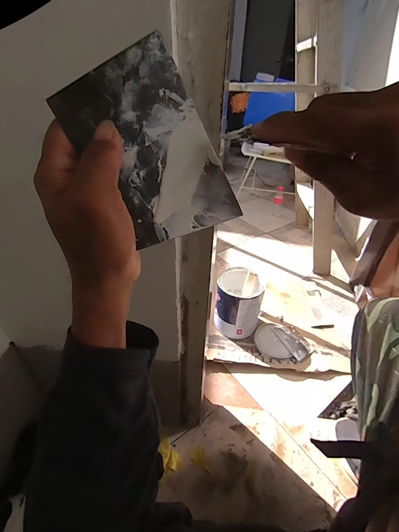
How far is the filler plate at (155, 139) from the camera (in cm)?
20.1
